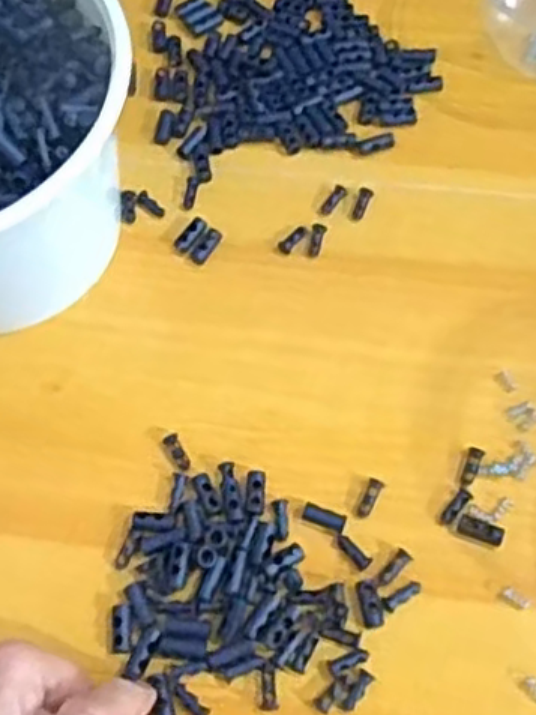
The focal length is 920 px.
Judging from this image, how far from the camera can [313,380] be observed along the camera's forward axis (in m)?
0.42

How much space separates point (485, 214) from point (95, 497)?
22.8 centimetres

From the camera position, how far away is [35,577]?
38.5cm

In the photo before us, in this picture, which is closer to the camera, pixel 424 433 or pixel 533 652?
pixel 533 652

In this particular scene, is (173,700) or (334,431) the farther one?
(334,431)

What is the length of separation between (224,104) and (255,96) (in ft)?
0.06

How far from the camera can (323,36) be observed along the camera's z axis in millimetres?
494

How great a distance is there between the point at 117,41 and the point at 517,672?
291 mm

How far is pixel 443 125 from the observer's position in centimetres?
46.8

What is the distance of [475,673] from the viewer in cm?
36.2

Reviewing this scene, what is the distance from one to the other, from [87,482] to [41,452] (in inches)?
1.01

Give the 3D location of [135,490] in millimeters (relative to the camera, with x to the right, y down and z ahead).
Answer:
(-57, 57, 398)

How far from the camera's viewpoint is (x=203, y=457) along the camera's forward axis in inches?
15.72

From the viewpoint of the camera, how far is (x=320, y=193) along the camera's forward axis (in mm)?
453

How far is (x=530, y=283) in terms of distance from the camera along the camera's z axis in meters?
0.43

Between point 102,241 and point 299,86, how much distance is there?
0.14 metres

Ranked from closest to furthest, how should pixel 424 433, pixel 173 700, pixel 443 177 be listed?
pixel 173 700 < pixel 424 433 < pixel 443 177

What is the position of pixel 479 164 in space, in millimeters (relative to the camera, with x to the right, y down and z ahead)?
(107, -97, 460)

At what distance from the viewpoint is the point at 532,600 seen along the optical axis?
0.37m

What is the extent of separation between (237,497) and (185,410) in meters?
0.05

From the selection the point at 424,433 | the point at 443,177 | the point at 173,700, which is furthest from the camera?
the point at 443,177

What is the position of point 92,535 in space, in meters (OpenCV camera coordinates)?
(-0.074, 0.075, 0.392)

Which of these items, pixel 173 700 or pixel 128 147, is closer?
pixel 173 700
